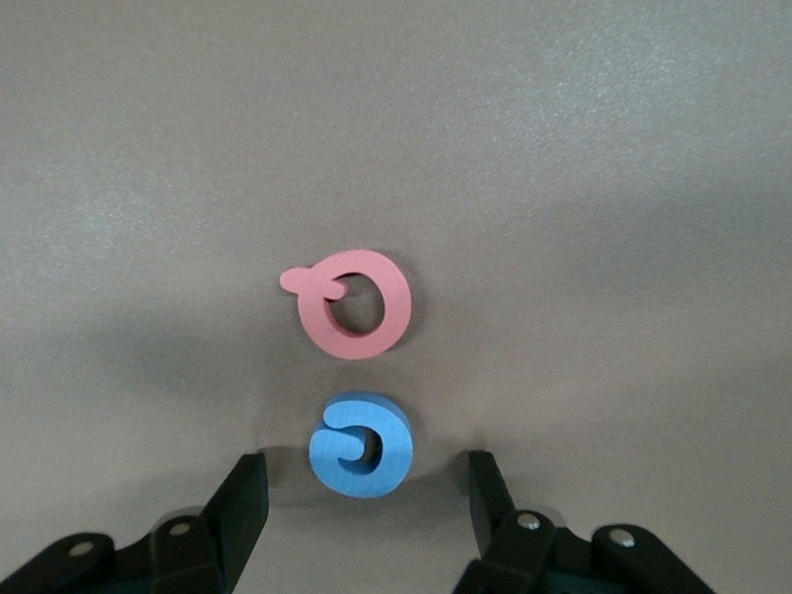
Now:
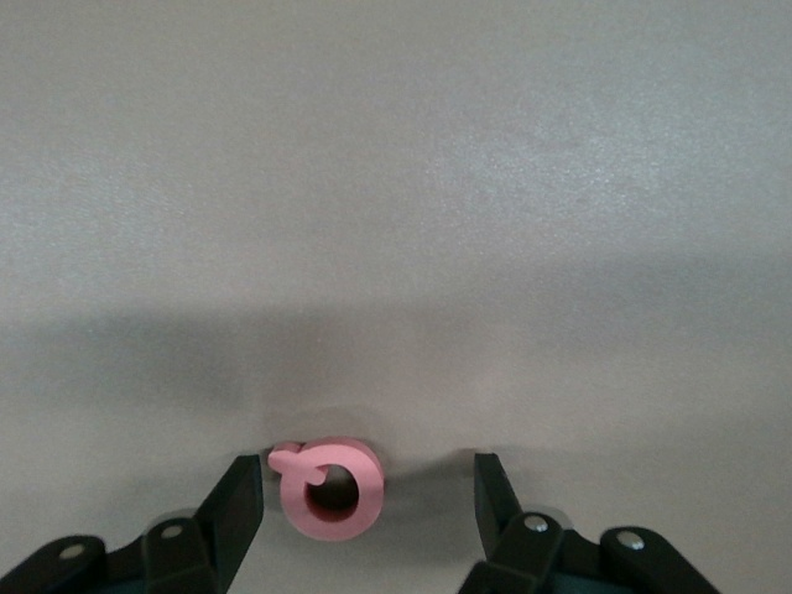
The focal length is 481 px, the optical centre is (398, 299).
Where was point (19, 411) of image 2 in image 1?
[22, 267]
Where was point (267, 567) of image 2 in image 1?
[299, 403]
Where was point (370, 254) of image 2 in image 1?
[363, 38]
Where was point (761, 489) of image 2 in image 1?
out of view
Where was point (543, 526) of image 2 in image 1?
on the gripper
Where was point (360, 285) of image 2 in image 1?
[357, 75]
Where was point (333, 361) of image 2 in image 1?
[338, 167]
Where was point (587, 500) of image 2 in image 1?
[637, 290]
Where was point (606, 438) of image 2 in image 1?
[652, 216]
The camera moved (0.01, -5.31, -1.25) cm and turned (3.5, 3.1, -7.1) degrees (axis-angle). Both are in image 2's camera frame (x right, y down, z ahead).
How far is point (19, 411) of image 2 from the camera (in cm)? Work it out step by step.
Match in image 1: (22, 267)
Lens distortion: small
Without the rotation = (22, 267) rotated by (-3.5, -3.1, 7.1) degrees = (-14, 246)
Parallax in y = 246 − 411 = -165 px
Pixels from centre = 246 − 299 = -53 px
Depth = (focal length × move down − pixels from centre × move ahead) ÷ parallax = (481 × (-5.31) − (-53) × (-1.25)) ÷ (-165) = (-2554.11 − 66.25) ÷ (-165) = -2620.36 ÷ (-165) = 15.9 cm
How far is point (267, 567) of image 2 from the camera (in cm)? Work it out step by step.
Match in image 1: (299, 403)
Lens distortion: small
Without the rotation = (299, 403) rotated by (-3.5, -3.1, 7.1) degrees = (256, 421)
Parallax in y = 421 − 567 = -146 px
Pixels from centre = 421 − 299 = 122 px
Depth = (focal length × move down − pixels from centre × move ahead) ÷ parallax = (481 × (-5.31) − 122 × (-1.25)) ÷ (-146) = (-2554.11 − (-152.5)) ÷ (-146) = -2401.61 ÷ (-146) = 16.4 cm
